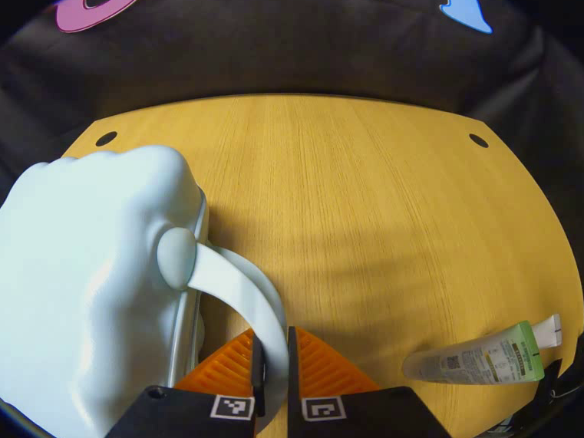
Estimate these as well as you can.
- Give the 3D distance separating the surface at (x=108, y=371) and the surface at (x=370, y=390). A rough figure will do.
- 127 mm.
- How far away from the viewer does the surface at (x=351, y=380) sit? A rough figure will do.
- 84 mm.
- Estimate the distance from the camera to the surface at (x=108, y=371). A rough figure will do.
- 74 mm.
